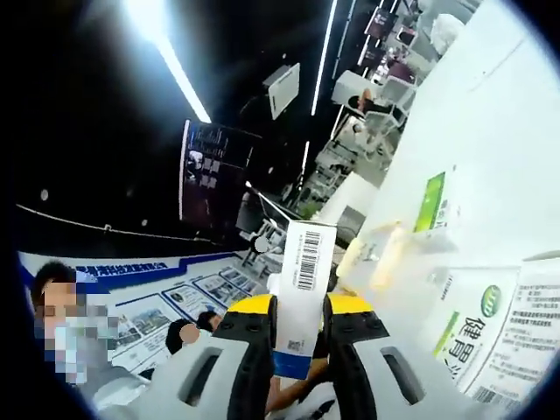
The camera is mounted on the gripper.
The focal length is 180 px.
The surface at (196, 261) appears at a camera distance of 2854 mm.
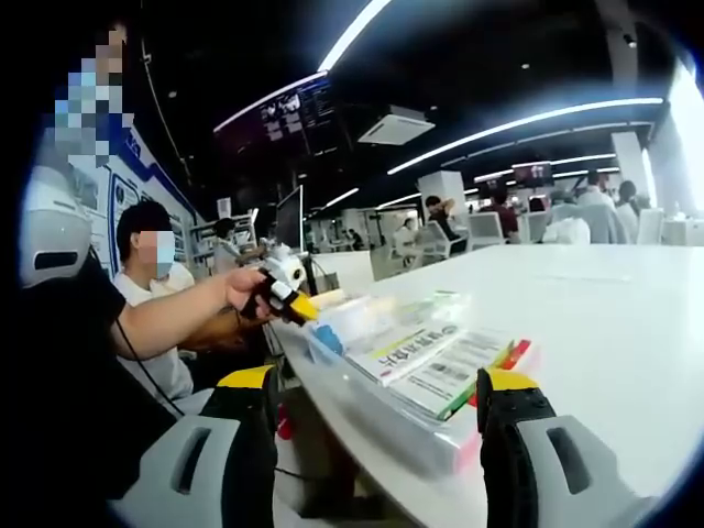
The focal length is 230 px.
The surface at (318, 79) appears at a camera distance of 632 mm.
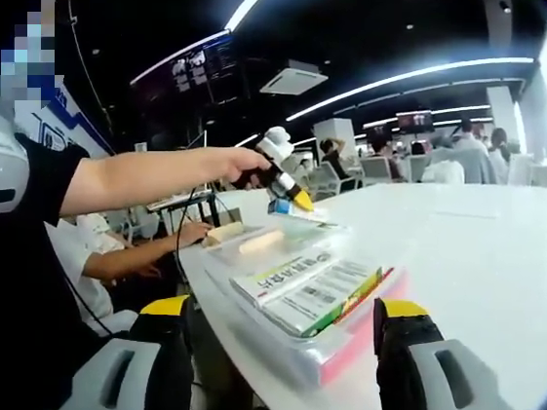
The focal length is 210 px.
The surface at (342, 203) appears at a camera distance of 824 mm.
